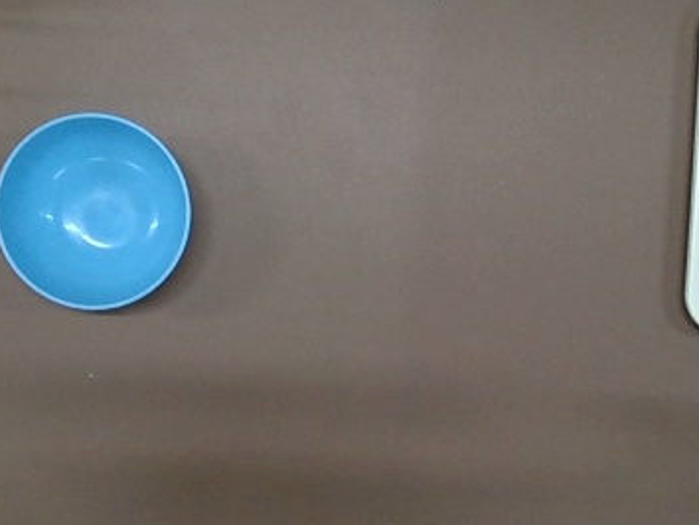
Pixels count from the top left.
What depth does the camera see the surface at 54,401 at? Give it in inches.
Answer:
22 inches
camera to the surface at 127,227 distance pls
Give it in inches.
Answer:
22 inches
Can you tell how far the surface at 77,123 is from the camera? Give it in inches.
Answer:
20 inches
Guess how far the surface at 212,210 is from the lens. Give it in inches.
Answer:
23 inches
